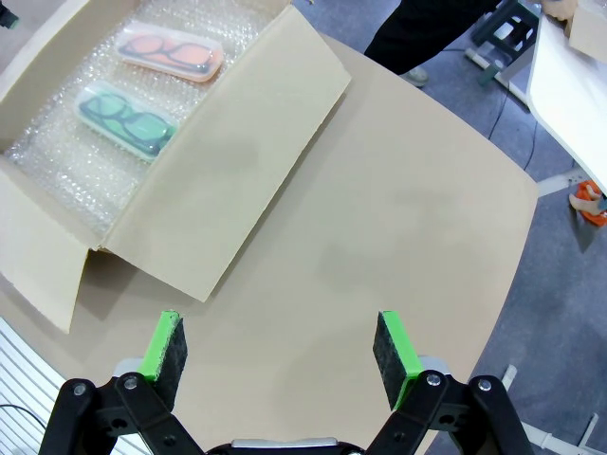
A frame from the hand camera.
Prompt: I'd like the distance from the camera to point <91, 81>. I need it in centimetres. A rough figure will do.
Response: I'd say 39 centimetres.

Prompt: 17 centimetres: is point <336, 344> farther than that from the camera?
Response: Yes

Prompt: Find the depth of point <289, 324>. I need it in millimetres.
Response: Point <289, 324> sits about 388 millimetres away.

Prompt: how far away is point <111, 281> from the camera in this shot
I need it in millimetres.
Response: Depth: 367 millimetres.

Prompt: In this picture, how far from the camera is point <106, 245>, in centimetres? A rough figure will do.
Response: It's 28 centimetres away.

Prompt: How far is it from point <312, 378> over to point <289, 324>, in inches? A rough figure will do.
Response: I get 3 inches.

